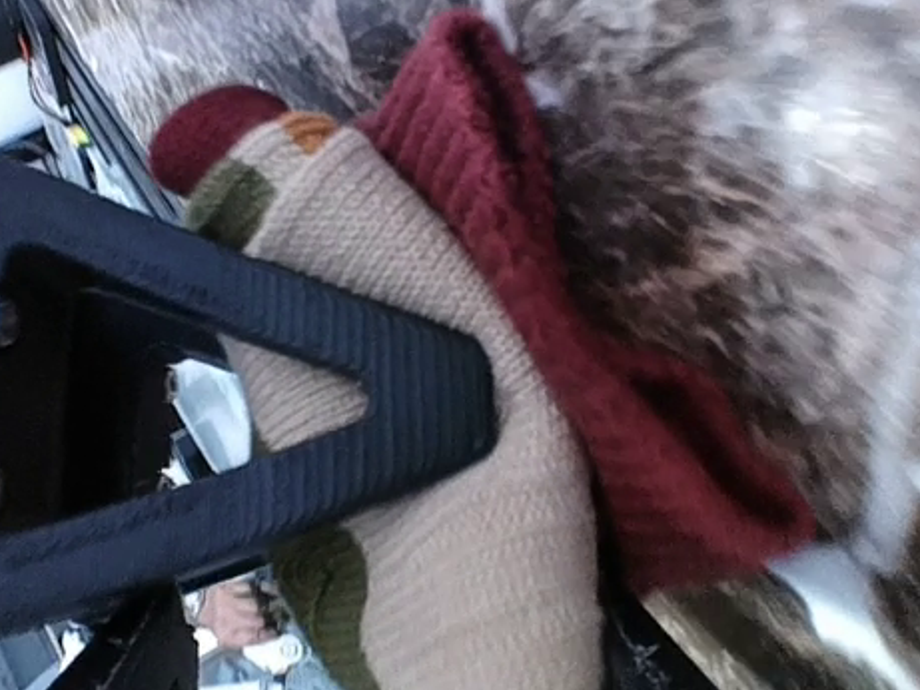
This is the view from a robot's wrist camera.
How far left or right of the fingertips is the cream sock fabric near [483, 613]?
1.0 cm to the right
